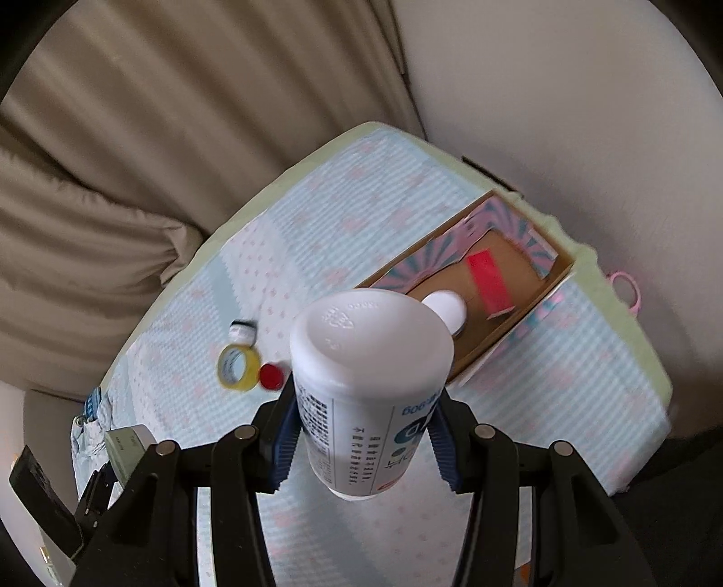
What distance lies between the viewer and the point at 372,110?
77.2 cm

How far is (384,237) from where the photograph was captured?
0.523m

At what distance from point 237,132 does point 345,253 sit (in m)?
0.497

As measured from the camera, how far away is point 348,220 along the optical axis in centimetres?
57.0

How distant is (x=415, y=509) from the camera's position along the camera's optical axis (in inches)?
13.05

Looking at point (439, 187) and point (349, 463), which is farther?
point (439, 187)

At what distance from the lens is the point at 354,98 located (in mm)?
714

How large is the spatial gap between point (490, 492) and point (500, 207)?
16.84 inches

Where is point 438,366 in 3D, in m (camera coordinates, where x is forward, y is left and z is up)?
(0.076, -0.022, -0.017)

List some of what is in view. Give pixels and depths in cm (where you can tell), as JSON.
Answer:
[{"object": "white bottle", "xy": [368, 389], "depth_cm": 7.0}, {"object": "open box", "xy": [520, 312]}]

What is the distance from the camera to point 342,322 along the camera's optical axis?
0.090 m

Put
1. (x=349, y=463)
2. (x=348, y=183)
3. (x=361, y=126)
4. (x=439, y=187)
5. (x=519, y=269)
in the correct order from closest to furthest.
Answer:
(x=349, y=463) → (x=519, y=269) → (x=439, y=187) → (x=348, y=183) → (x=361, y=126)

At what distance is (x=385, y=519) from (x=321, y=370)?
0.412 meters

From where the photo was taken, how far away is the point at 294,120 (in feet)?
2.280

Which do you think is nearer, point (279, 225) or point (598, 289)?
point (598, 289)

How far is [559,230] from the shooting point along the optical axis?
425 millimetres

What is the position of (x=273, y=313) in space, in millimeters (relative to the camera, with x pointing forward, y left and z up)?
(559, 190, -11)

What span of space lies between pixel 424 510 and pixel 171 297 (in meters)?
0.888
